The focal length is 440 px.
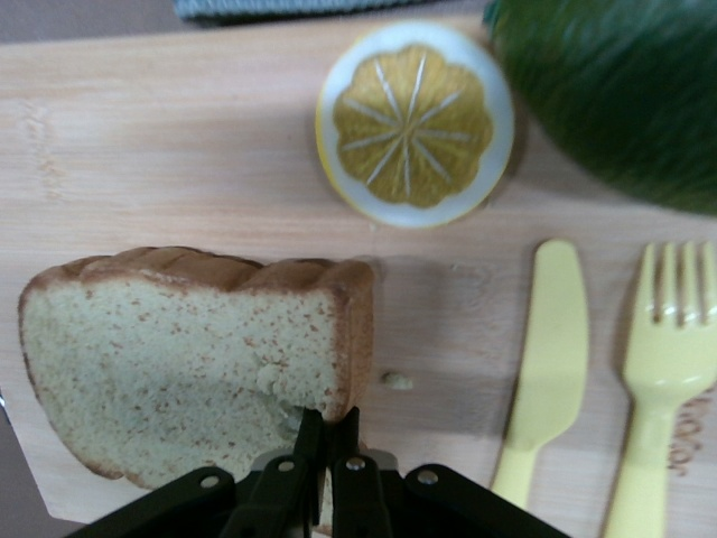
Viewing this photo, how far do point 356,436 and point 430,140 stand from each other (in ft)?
0.307

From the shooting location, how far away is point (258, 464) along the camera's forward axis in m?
0.130

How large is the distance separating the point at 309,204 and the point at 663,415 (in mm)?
142

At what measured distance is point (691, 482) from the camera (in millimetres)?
160

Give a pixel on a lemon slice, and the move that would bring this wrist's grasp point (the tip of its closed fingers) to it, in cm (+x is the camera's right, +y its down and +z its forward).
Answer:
[415,123], offset (2.7, -10.3, -3.7)

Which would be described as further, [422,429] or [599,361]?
[422,429]

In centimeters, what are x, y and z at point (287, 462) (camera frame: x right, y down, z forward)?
(-2.0, 5.2, 11.8)

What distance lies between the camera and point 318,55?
128 mm

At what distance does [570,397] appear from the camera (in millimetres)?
154

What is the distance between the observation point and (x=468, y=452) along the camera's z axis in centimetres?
17.3

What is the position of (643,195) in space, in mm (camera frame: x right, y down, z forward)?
(56, -15, 85)

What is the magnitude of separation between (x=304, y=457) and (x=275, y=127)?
101 millimetres

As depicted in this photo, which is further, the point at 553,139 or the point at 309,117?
the point at 309,117

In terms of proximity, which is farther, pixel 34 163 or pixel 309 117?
pixel 34 163

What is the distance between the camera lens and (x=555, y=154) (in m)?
0.126

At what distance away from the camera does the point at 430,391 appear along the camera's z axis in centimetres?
16.6

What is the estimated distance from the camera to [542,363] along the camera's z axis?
15.1 cm

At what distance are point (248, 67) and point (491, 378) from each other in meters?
0.134
